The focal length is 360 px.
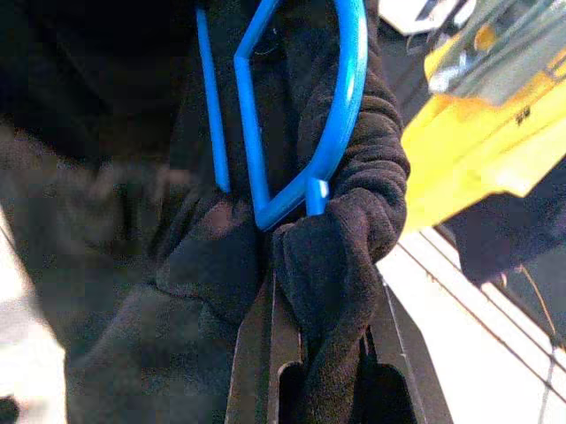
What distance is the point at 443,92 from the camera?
29.56 inches

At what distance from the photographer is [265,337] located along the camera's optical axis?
68 millimetres

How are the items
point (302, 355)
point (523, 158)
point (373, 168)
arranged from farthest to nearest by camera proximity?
point (523, 158) > point (373, 168) > point (302, 355)

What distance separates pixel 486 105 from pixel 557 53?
143 mm

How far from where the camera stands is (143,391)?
0.101 metres

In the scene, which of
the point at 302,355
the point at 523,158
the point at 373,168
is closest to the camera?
the point at 302,355

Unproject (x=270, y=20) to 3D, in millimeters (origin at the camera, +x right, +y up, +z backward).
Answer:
(-5, 69, -130)

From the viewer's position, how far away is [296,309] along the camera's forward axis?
73 mm

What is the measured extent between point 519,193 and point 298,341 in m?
0.748

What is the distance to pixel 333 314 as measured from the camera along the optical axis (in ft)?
0.231

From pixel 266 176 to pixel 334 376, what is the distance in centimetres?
7.2

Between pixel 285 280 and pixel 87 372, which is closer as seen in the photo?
pixel 285 280

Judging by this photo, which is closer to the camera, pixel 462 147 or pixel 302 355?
pixel 302 355

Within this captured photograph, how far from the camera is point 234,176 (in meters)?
0.136

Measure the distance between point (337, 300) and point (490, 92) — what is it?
75.4 centimetres

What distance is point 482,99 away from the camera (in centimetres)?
69.0

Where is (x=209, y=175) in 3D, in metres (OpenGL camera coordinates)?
(-0.030, 0.013, -0.143)

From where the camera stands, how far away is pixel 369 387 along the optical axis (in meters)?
0.066

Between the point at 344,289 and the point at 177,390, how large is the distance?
0.201 ft

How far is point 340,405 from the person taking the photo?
0.209 feet

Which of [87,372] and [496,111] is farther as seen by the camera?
[496,111]

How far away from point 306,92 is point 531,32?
2.233 feet

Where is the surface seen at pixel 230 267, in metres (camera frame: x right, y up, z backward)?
(-0.016, -0.018, -0.105)
